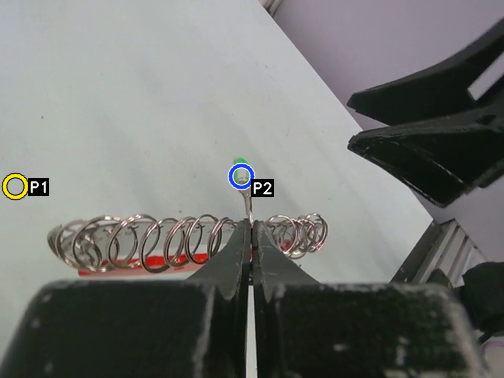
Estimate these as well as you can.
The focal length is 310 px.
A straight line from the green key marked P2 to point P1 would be 0.252 m long.
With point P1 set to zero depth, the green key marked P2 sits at 0.149 m.
